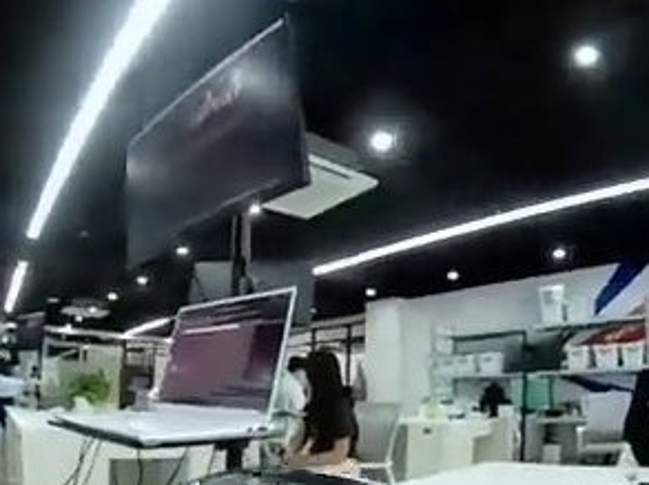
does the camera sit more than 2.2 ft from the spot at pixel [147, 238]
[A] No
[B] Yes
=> [B] Yes
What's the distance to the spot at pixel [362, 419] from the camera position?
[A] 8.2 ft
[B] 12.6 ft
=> [A] 8.2 ft
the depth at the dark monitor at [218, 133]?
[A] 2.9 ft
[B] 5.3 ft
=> [A] 2.9 ft
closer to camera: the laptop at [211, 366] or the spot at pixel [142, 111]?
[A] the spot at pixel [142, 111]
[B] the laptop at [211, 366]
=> [B] the laptop at [211, 366]
